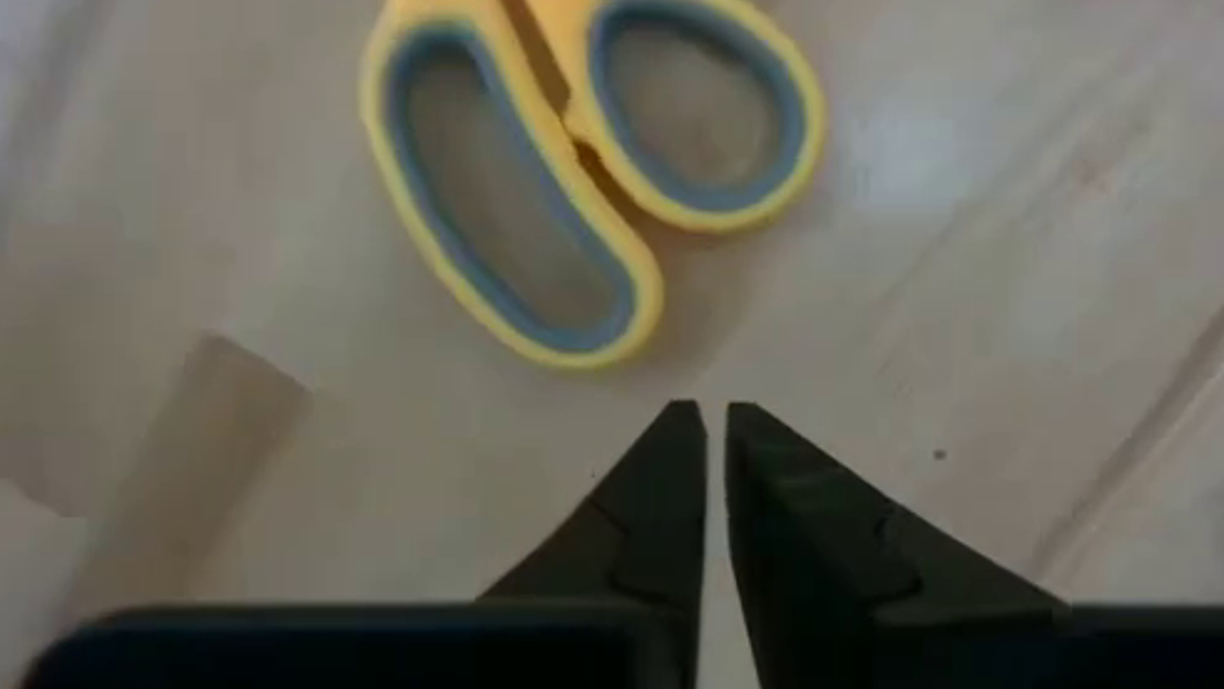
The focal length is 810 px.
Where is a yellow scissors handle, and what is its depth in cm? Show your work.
Position in the image: (444, 16)
Edge pixels: (376, 160), (534, 77)
Apparent size = √((534 - 376)² + (160 - 77)²) = 178 px
Physical size ≈ 3.2 cm
Depth = focal length · physical size / apparent size = 810 · 3.2 / 178 = 14.6 cm
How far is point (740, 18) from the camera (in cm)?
13.6
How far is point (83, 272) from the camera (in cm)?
14.9
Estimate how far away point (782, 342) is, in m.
0.15
